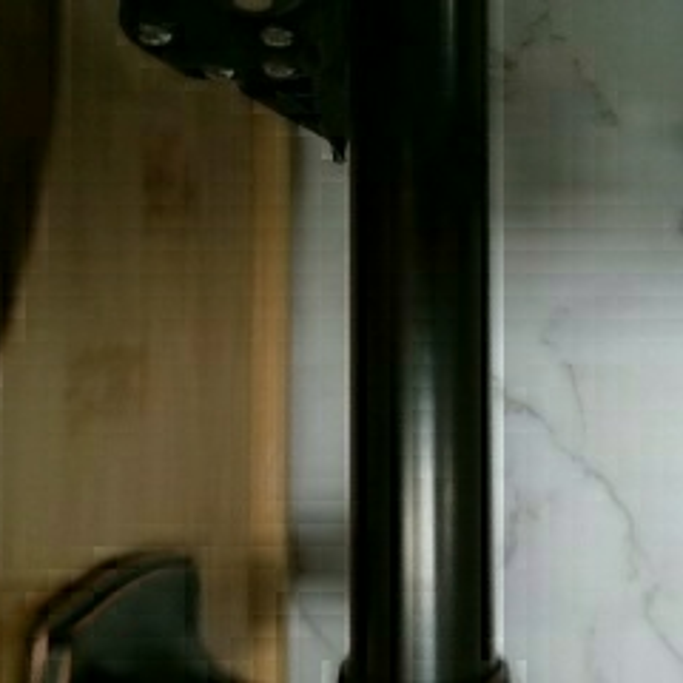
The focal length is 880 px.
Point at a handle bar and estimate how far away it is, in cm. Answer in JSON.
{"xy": [422, 354], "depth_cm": 12.3}
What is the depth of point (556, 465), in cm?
20.8
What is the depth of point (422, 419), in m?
0.122
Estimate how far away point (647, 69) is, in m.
0.209
